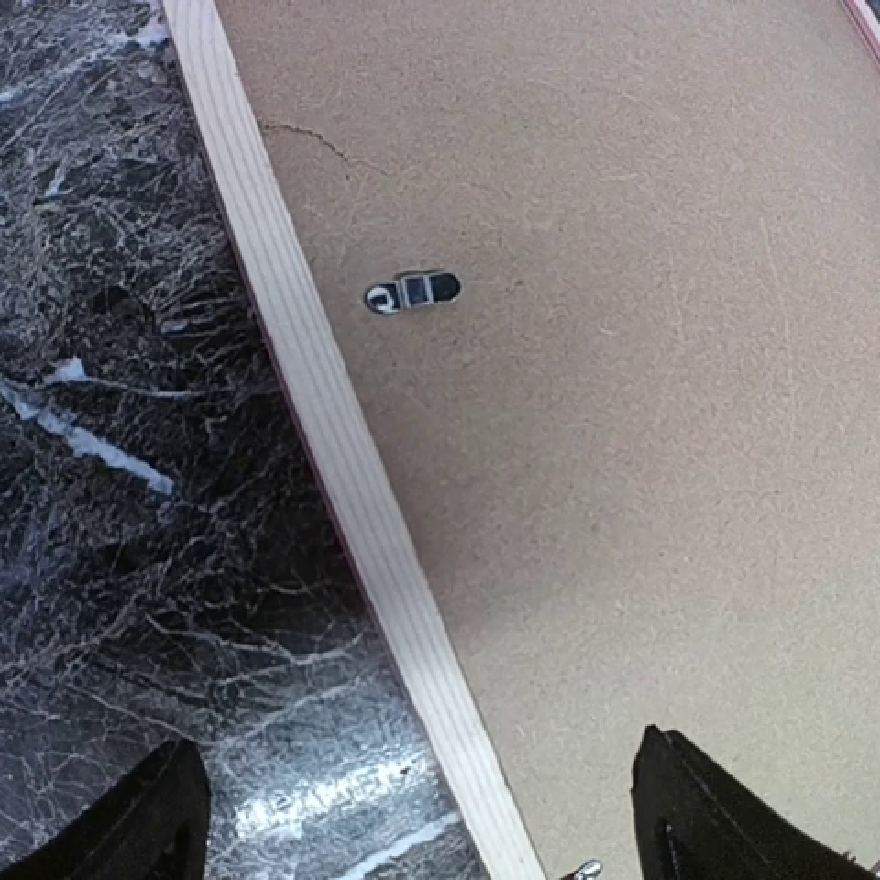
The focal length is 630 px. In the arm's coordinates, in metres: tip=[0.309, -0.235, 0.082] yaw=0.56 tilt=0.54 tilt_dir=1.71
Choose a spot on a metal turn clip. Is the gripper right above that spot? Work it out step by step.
Metal turn clip: pixel (413, 292)
Spot straight below the gripper: (358, 667)
Offset right in the picture ≈ 0.013 m
Offset up in the picture ≈ 0.097 m
Picture right, in the arm's axes = (cos(yaw), sin(yaw)) = (cos(0.56), sin(0.56)) = (0.847, 0.531)
Picture up, in the arm's axes = (-sin(yaw), cos(yaw)) = (-0.531, 0.847)
Move = offset right * picture right + offset up * picture up = 0.013 * (0.847, 0.531) + 0.097 * (-0.531, 0.847) = (-0.040, 0.089) m
Goal = tip + move = (0.309, -0.235) + (-0.040, 0.089) = (0.269, -0.146) m
Distance to move = sqrt((-0.040)^2 + 0.089^2) = 0.098 m
Lined up (within 0.02 m)? 0.098 >= 0.02, so no
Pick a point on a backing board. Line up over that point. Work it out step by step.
Backing board: pixel (681, 367)
Spot straight below the gripper: (358, 667)
Offset right in the picture ≈ 0.092 m
Offset up in the picture ≈ 0.081 m
Picture right, in the arm's axes = (cos(yaw), sin(yaw)) = (cos(0.56), sin(0.56)) = (0.847, 0.531)
Picture up, in the arm's axes = (-sin(yaw), cos(yaw)) = (-0.531, 0.847)
Move = offset right * picture right + offset up * picture up = 0.092 * (0.847, 0.531) + 0.081 * (-0.531, 0.847) = (0.035, 0.117) m
Goal = tip + move = (0.309, -0.235) + (0.035, 0.117) = (0.344, -0.118) m
Distance to move = sqrt(0.035^2 + 0.117^2) = 0.122 m
Lined up to begin with (within 0.02 m)? 0.122 >= 0.02, so no
